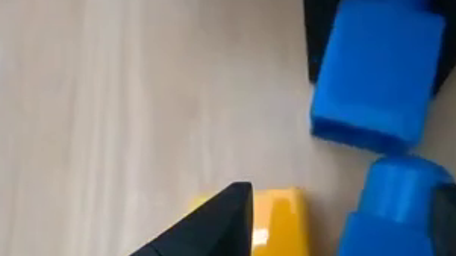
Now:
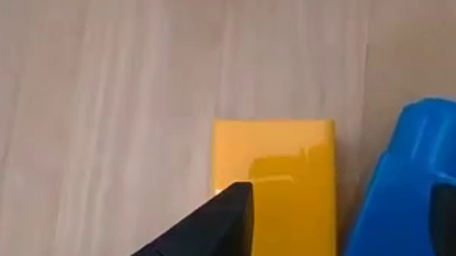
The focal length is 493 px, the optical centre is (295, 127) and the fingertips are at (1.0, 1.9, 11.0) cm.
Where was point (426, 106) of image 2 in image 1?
[392, 162]
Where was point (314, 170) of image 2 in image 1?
[288, 235]
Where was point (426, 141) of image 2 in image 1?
[394, 195]
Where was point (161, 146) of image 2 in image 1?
[151, 221]
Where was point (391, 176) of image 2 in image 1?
[362, 230]
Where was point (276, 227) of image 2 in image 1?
out of view
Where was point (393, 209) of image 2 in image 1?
out of view
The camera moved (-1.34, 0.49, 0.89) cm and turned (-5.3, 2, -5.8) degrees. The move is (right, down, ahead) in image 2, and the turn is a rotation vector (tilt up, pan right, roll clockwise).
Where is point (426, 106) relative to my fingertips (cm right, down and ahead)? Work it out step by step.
Match in image 1: (392, 162)
Lens distortion: small
Without the rotation = (392, 162) rotated by (5.3, -2, 5.8) degrees = (372, 125)
Shift in x = 372 − 426 = -54 px
Pixels from centre = 372 − 295 = 77 px
Depth = (focal length × move right − pixels from centre × move ahead) ÷ shift = (493 × (-1.34) − 77 × 0.89) ÷ (-54) = (-660.62 − 68.53) ÷ (-54) = -729.15 ÷ (-54) = 13.5 cm
Right of the camera = (x − centre x) × depth ÷ focal length = (426 − 295) × 13.5 ÷ 493 = 3.6 cm
Down from the camera = (y − centre y) × depth ÷ focal length = (106 − 127) × 13.5 ÷ 493 = -0.6 cm
From the fingertips = (right, down, depth) − fingertips = (3.6, -0.6, 13.5) − (1.0, 1.9, 11.0) = (2.6, -2.5, 2.5) cm
Would closing now pinch that exact spot? no
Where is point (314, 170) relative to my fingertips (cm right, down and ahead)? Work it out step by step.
Match in image 1: (288, 235)
Lens distortion: small
Without the rotation = (288, 235) rotated by (5.3, -2, 5.8) degrees = (263, 186)
Shift in x = 263 − 314 = -51 px
Pixels from centre = 263 − 295 = -32 px
Depth = (focal length × move right − pixels from centre × move ahead) ÷ shift = (493 × (-1.34) − (-32) × 0.89) ÷ (-51) = (-660.62 − (-28.48)) ÷ (-51) = -632.14 ÷ (-51) = 12.4 cm
Right of the camera = (x − centre x) × depth ÷ focal length = (314 − 295) × 12.4 ÷ 493 = 0.5 cm
Down from the camera = (y − centre y) × depth ÷ focal length = (170 − 127) × 12.4 ÷ 493 = 1.1 cm
From the fingertips = (right, down, depth) − fingertips = (0.5, 1.1, 12.4) − (1.0, 1.9, 11.0) = (-0.5, -0.8, 1.4) cm
Would closing now pinch that exact spot? no
